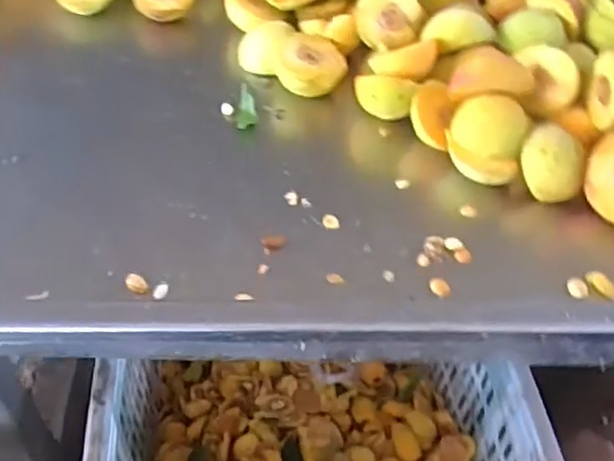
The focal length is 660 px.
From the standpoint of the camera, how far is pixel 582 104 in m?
0.563

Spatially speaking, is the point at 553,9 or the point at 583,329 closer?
the point at 583,329

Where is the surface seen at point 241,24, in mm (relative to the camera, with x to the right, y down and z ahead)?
(-65, -203, 652)

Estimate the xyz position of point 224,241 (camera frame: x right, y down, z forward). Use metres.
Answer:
(-0.061, 0.008, 0.491)

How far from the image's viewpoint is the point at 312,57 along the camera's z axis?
60.0 cm

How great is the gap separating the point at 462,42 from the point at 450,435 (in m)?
0.388

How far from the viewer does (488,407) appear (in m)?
0.633

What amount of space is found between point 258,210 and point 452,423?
0.342 m

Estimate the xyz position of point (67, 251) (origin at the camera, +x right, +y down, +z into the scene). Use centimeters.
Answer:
(-17.4, 1.6, 48.0)

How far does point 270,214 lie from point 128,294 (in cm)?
12.5

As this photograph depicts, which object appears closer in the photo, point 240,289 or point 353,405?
point 240,289

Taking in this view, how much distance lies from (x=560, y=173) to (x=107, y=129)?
0.374 meters

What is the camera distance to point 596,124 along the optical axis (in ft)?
1.750

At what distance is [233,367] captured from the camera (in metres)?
0.785

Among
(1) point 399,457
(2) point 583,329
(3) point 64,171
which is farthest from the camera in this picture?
(1) point 399,457

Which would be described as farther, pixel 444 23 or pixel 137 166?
pixel 444 23

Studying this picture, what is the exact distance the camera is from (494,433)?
619 mm

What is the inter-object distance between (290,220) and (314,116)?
0.478 ft

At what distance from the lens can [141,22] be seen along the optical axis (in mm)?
694

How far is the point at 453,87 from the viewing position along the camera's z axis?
0.551 m

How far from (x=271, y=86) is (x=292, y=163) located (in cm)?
10.9

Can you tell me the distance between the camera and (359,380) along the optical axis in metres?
0.748

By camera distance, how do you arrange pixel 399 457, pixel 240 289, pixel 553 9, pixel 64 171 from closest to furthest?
pixel 240 289 → pixel 64 171 → pixel 553 9 → pixel 399 457
